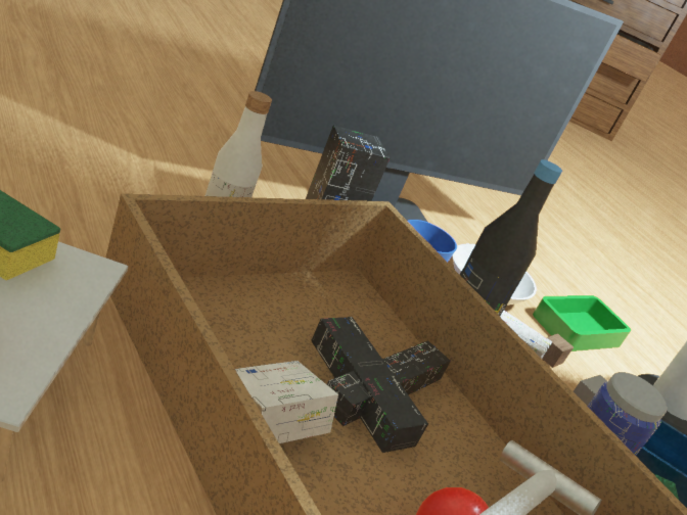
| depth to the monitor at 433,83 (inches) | 46.2 |
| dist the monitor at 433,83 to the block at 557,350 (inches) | 18.1 |
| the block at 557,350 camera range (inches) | 43.1 |
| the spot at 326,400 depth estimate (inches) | 30.2 |
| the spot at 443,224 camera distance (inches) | 54.8 |
